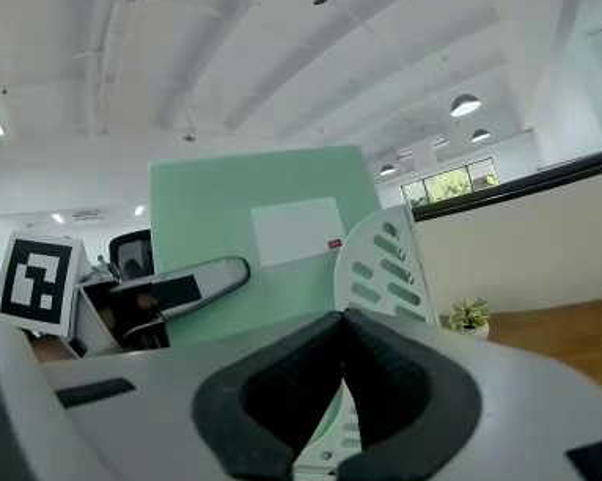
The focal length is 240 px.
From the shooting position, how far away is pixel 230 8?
188.4 centimetres

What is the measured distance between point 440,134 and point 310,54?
392.1 cm

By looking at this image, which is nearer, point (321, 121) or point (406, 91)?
point (406, 91)

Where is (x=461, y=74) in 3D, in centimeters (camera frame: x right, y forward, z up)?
(299.9, 314.6, 311.2)

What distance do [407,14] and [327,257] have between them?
3.705 metres

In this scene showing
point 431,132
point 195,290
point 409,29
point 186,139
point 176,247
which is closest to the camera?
point 195,290

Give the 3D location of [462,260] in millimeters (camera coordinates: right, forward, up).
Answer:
(379, 489, -61)

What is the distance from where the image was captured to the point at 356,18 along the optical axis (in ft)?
5.606

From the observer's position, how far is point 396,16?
2078mm

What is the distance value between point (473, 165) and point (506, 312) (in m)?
6.239

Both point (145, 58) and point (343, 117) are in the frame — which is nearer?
point (145, 58)

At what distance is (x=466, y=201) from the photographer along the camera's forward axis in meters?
0.486

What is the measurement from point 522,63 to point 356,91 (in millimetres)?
3199

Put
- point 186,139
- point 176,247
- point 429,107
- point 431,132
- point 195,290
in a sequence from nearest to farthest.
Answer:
1. point 195,290
2. point 176,247
3. point 186,139
4. point 429,107
5. point 431,132

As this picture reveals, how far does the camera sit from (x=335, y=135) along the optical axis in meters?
5.230

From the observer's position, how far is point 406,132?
525.5cm

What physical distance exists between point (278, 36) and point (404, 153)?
4266 millimetres

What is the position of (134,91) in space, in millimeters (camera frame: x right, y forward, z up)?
(-2576, 2822, 2022)

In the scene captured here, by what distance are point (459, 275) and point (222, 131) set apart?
5.143m

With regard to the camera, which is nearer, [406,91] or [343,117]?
[406,91]

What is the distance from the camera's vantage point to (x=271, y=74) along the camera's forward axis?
10.667ft

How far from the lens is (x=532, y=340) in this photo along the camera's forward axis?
294 mm

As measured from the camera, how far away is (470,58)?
106.44 inches
